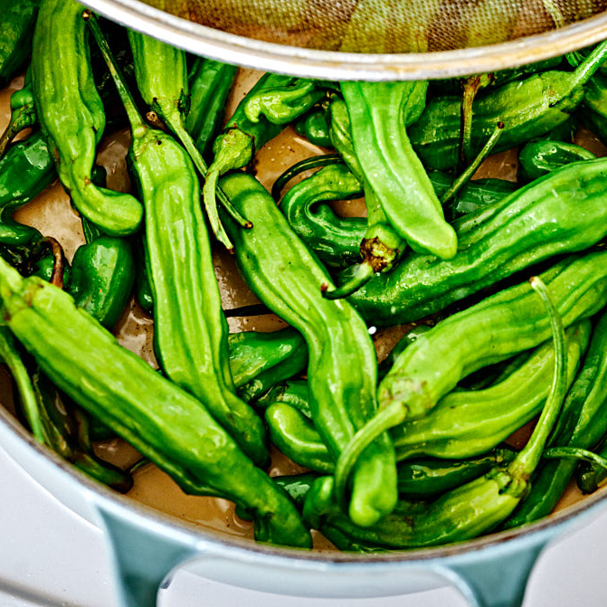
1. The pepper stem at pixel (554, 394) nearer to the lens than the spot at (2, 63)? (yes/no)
yes
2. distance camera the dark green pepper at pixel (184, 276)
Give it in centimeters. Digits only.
29.3
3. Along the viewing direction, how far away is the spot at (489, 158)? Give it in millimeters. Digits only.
331
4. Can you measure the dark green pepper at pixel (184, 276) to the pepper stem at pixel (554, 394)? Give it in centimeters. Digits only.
9.2
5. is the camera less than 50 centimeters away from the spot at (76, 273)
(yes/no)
yes
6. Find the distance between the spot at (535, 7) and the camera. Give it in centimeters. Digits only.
26.4
